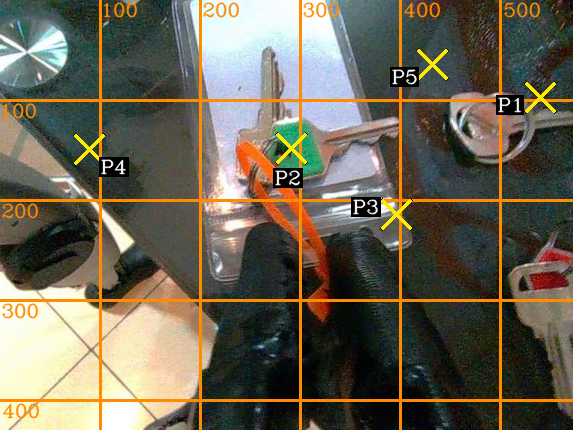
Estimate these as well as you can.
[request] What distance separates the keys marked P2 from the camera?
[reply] Roughly 11.2 cm
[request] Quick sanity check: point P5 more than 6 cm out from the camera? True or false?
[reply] True
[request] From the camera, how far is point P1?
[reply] Roughly 13.2 cm
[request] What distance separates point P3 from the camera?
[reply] Roughly 11.8 cm
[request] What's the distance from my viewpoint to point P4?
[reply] Roughly 12.5 cm
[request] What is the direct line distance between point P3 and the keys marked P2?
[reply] Roughly 4.0 cm
